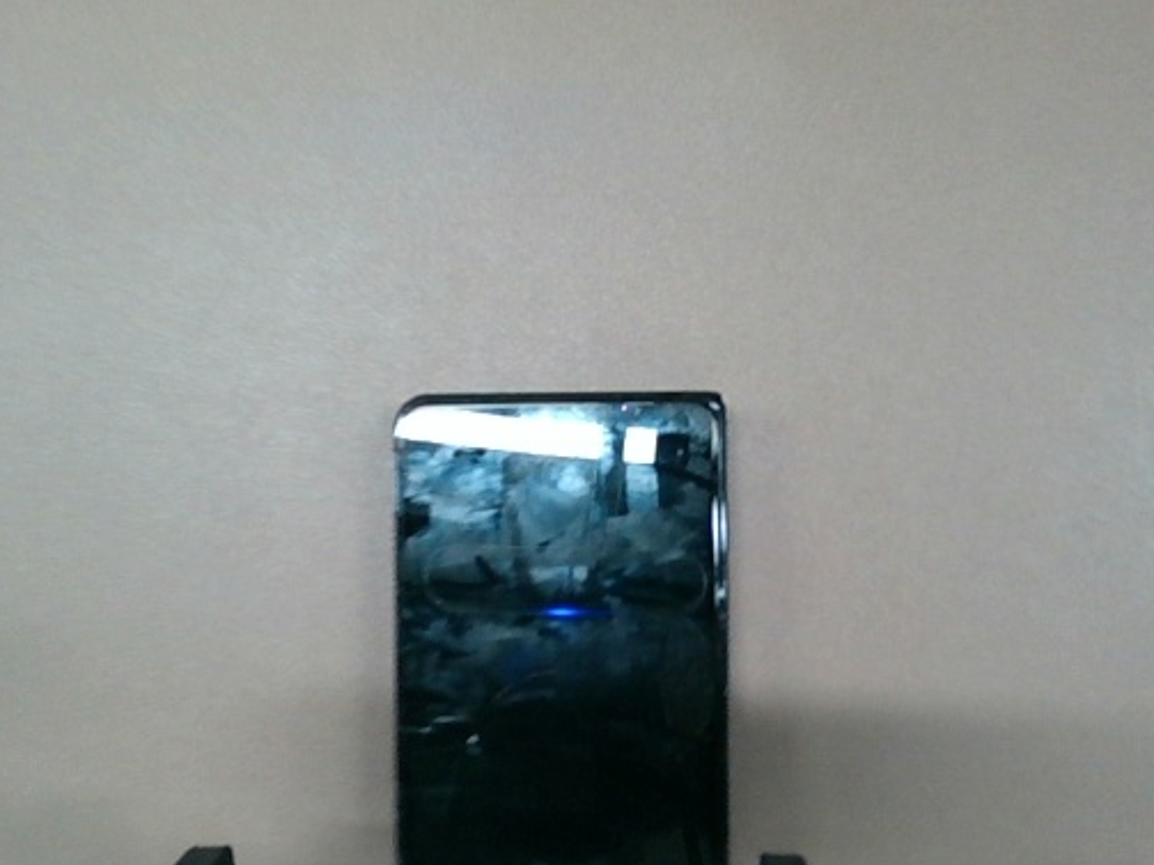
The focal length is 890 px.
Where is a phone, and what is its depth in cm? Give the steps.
Position in the image: (558, 756)
Opposite edges: (395, 747), (725, 745)
Apparent span = sqrt((725 - 395)^2 + (747 - 745)^2) = 330 px
True span: about 7.2 cm
Distance = focal length * true span / apparent span = 890 * 7.2 / 330 = 19.4 cm
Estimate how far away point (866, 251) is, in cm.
20.3
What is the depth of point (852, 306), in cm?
20.3
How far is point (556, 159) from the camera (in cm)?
20.4
